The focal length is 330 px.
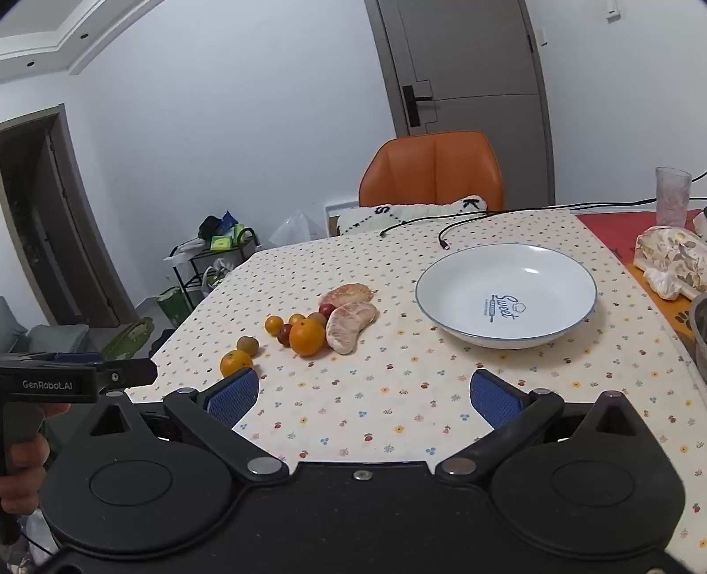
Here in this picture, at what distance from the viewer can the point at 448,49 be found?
4.549ft

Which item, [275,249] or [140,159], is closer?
[275,249]

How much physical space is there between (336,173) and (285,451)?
1789mm

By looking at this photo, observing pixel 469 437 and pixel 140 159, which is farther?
pixel 140 159

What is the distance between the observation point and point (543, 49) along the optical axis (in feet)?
3.918

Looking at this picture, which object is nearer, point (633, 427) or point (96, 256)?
point (633, 427)

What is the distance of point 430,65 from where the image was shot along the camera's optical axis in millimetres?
1452

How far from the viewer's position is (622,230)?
45.7 cm

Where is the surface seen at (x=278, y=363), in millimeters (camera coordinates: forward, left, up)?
(374, 88, -89)

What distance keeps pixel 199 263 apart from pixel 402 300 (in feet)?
7.070

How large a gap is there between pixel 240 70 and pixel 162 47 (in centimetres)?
72.1

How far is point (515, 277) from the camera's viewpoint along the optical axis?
395mm

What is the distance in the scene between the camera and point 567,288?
1.082 ft

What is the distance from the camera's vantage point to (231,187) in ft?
6.536

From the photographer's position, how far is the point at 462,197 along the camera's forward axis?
95.3cm

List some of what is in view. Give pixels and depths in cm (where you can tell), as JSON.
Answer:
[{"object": "wrapped packet", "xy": [673, 260]}, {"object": "empty white bowl", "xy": [506, 294], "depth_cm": 37.4}, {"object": "glass", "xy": [671, 196]}]

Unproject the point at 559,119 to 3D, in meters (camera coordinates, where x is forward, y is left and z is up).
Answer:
(1.309, -1.056, 0.877)

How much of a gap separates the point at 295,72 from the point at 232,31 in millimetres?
541
